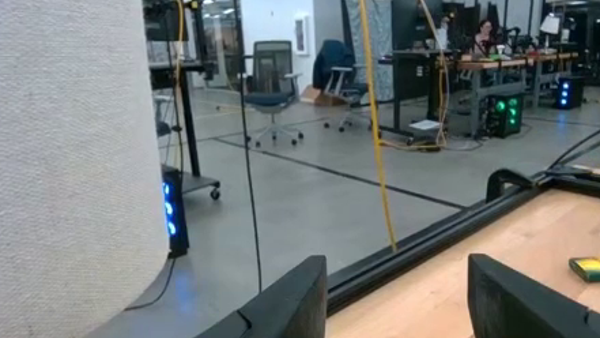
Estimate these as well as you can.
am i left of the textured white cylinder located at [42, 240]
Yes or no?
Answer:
no
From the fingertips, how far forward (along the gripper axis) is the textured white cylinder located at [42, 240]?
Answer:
2.2 centimeters
